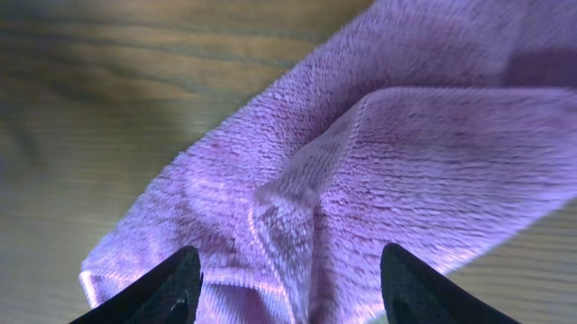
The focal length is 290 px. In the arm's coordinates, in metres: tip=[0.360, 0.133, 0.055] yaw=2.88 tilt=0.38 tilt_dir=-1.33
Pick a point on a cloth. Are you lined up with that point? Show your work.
Cloth: at (398, 147)
Going straight down, the gripper lands at: (304, 224)
Gap right in the picture ≈ 0.042 m
Gap up in the picture ≈ 0.037 m
Picture right, in the arm's axes = (cos(yaw), sin(yaw)) = (cos(2.88), sin(2.88)) = (-0.966, 0.259)
Picture up, in the arm's axes = (-sin(yaw), cos(yaw)) = (-0.259, -0.966)
Move = gap right * picture right + gap up * picture up = 0.042 * (-0.966, 0.259) + 0.037 * (-0.259, -0.966) = (-0.050, -0.025) m
Target = tip + move = (0.360, 0.133) + (-0.050, -0.025) = (0.310, 0.108) m
Distance to move = sqrt((-0.050)^2 + (-0.025)^2) = 0.056 m
Lined up (within 0.02 m)? 0.056 >= 0.02, so no
